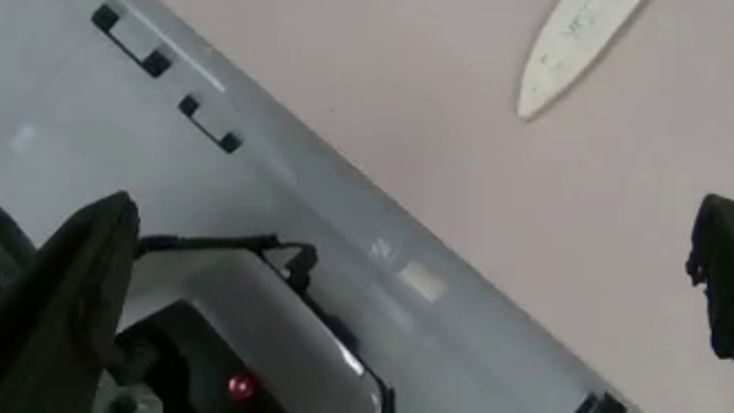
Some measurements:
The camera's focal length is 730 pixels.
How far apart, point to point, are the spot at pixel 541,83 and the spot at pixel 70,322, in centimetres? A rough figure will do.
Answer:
21 cm
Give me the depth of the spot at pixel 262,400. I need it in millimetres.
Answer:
862 mm
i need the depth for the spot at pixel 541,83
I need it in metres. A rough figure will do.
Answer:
0.27 m
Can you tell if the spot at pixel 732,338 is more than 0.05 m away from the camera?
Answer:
yes
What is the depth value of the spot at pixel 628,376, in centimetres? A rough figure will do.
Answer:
25 cm
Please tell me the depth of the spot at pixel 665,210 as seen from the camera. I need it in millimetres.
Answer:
255 mm
